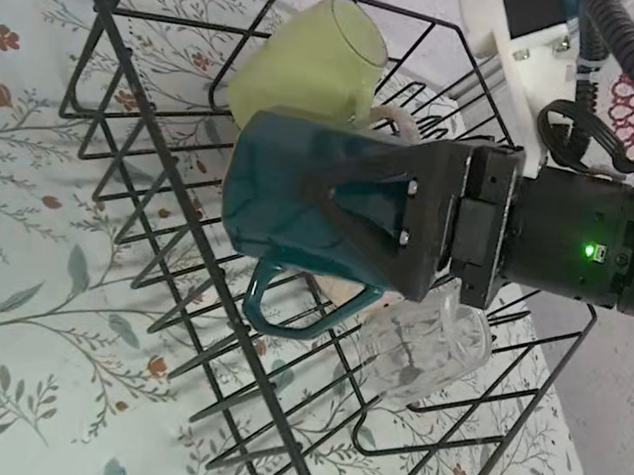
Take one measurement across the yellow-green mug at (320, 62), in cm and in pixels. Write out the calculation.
True span ≈ 10.8 cm
Opposite edges: (241, 65), (387, 61)
Span in the image = √((387 - 241)² + (65 - 61)²) = 146 px
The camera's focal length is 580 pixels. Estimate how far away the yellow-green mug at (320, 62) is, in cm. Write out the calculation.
Distance = focal length × true span / span in the image = 580 × 10.8 / 146 = 42.9 cm
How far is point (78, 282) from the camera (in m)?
0.327
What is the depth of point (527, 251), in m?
0.272
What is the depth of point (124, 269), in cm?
35.2
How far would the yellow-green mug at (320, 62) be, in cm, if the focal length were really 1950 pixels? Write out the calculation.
Distance = focal length × true span / span in the image = 1950 × 10.8 / 146 = 144.2 cm
